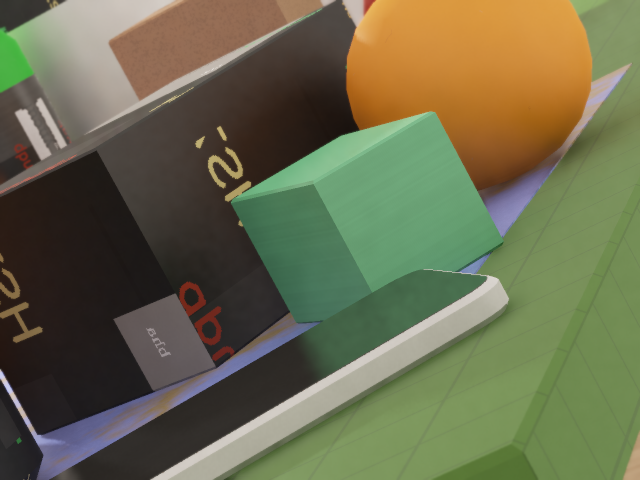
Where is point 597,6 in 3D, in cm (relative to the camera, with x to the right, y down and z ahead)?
(12.1, -10.2, 111.8)

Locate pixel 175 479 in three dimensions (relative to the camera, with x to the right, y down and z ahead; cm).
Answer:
(-3.1, 5.2, 55.5)

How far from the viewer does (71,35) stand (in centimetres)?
105.3

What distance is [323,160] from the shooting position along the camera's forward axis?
676 mm

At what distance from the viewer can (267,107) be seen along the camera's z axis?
75.5 centimetres

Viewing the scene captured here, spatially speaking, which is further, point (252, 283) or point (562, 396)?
point (252, 283)

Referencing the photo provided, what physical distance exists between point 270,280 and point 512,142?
0.08 m

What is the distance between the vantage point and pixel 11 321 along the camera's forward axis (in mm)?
744

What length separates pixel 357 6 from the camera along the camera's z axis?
4.38m

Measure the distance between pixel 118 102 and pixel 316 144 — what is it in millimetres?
303

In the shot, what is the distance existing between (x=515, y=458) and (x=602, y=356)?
82 millimetres

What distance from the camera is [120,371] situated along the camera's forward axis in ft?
2.39

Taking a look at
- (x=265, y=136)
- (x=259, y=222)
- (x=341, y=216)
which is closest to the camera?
(x=341, y=216)

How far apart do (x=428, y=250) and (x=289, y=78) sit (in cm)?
13.1

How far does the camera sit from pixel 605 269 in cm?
57.3

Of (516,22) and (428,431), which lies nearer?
(428,431)

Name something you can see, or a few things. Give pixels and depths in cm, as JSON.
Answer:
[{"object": "block", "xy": [366, 216], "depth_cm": 64.6}]

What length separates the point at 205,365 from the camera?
0.71 meters
